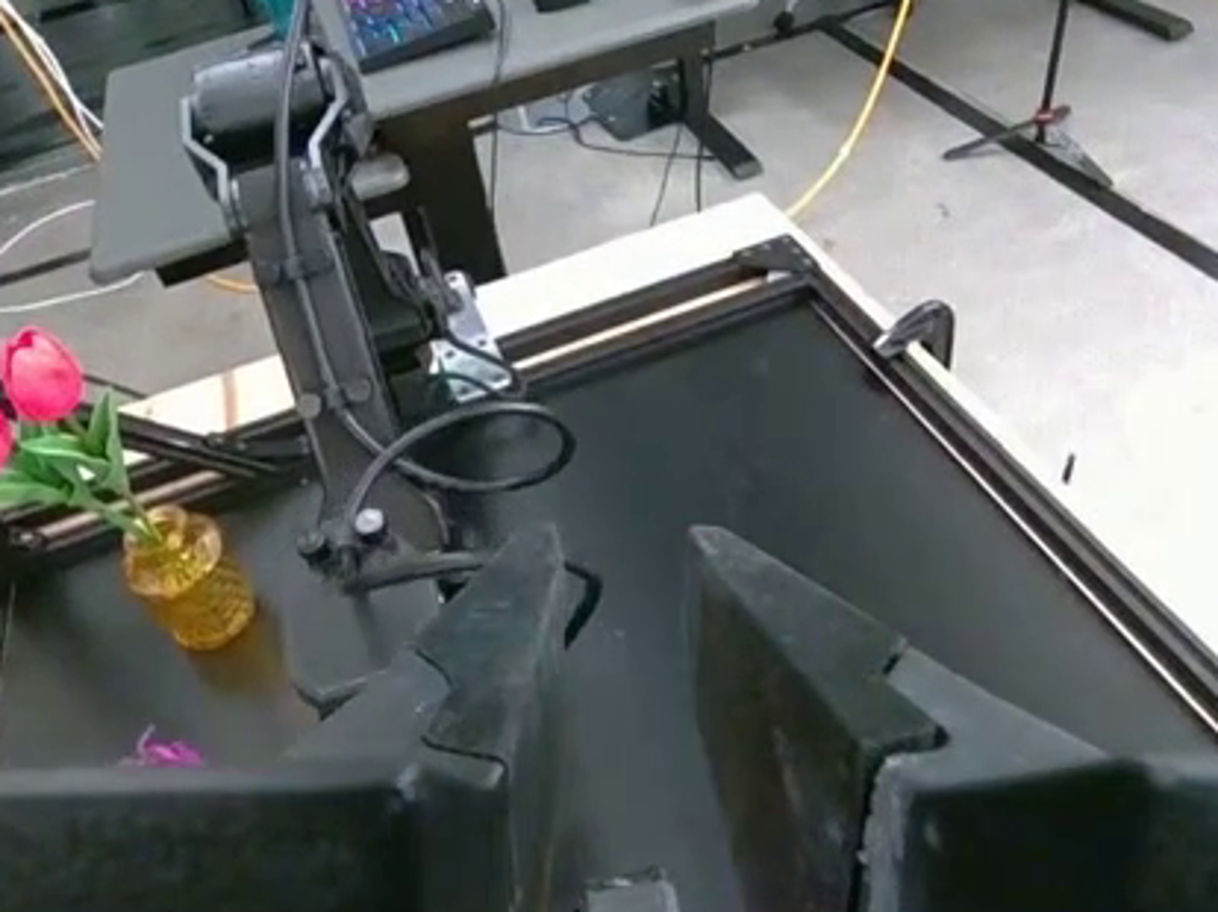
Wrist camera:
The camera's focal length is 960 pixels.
Input: Looking at the small amber vase at 189,583, how wide is it (inches)? Answer in JSON.
Output: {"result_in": 2.6}
Input: Distance of the small amber vase at 189,583 from the lens (inches)? Answer in JSON.
Output: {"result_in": 25.9}
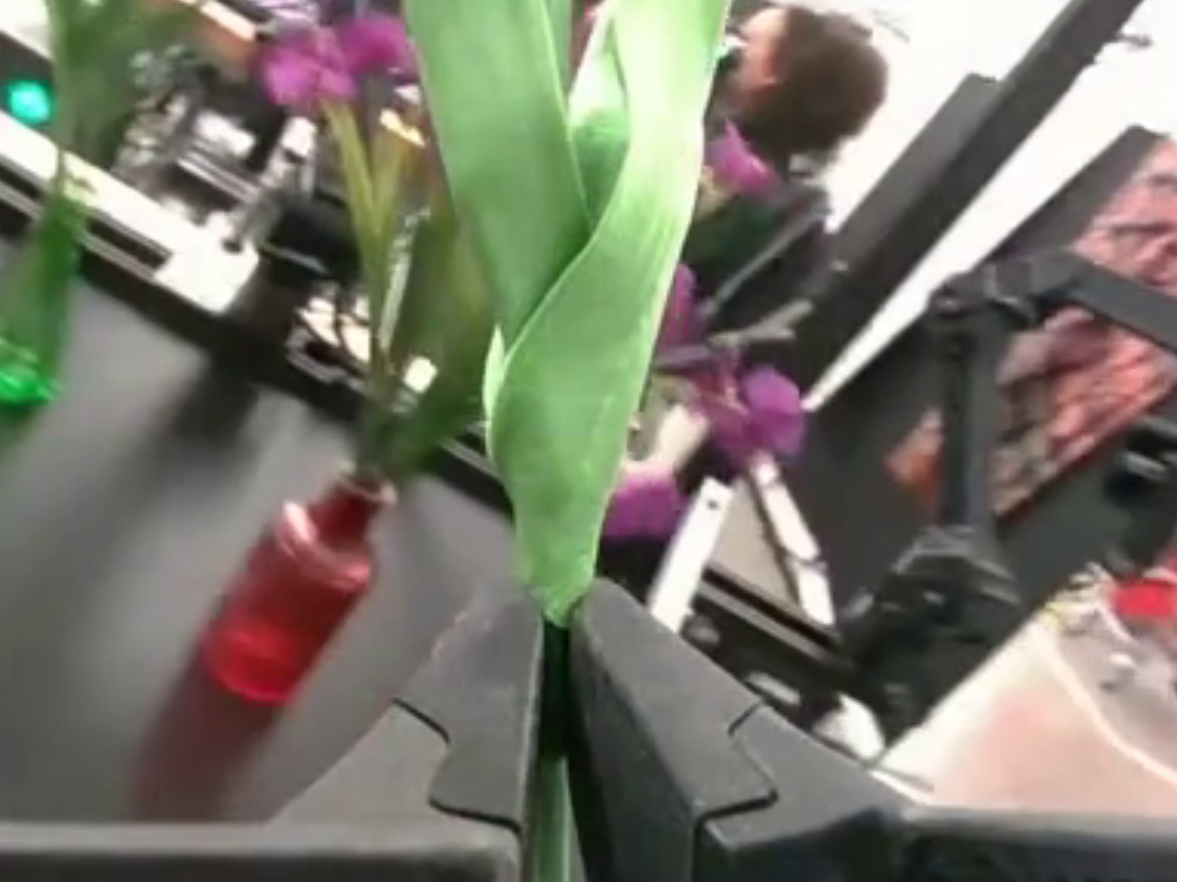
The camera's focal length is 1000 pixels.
Input: Looking at the red vase at 302,585, how wide is it (inches)? Answer in JSON.
Output: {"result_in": 2.2}
Input: Distance of the green vase at 7,351 from the lens (inches)? Answer in JSON.
Output: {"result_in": 22.1}
